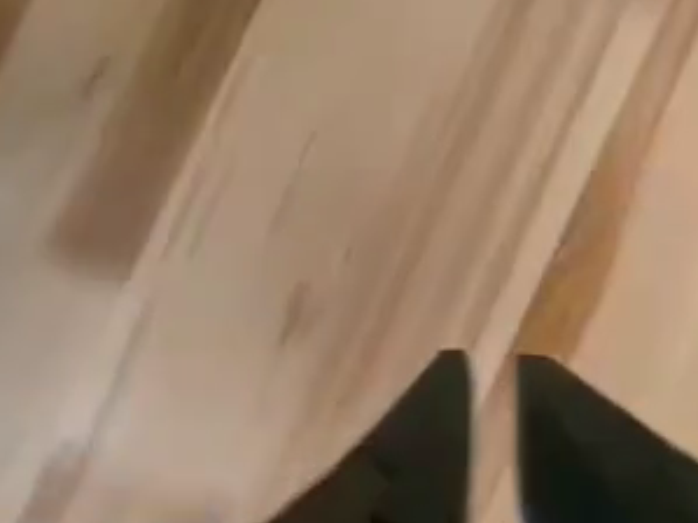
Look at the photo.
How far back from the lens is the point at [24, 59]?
Roughly 178 millimetres.
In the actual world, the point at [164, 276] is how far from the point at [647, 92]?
Roughly 127 millimetres.
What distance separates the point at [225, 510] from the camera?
Roughly 189 millimetres.
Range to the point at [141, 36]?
Roughly 178 millimetres.
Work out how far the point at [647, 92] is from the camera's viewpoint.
Roughly 183 millimetres.
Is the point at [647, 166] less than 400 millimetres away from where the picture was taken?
Yep.
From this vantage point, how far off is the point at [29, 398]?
Roughly 185 millimetres.
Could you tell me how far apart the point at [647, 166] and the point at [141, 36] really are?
Roughly 126 millimetres.
